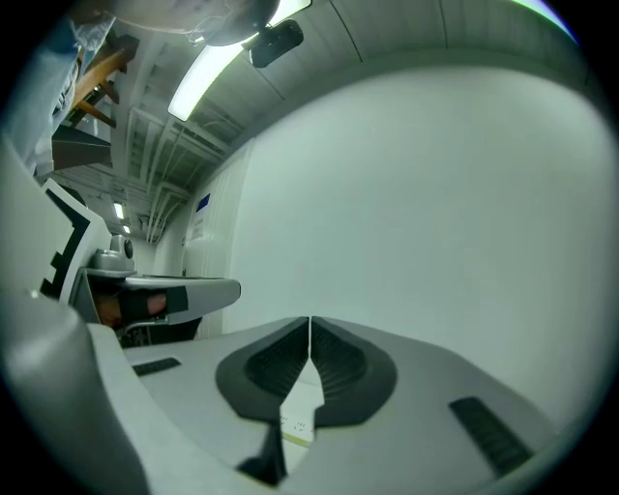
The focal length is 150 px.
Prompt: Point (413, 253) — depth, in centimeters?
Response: Approx. 31cm.

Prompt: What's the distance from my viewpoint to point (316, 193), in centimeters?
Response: Approx. 48cm.

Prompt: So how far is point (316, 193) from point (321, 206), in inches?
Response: Approx. 2in.

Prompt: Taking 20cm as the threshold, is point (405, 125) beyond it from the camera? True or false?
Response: True.

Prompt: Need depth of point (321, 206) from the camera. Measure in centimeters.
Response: Approx. 46cm.

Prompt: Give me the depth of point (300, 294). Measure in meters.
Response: Approx. 0.43m.

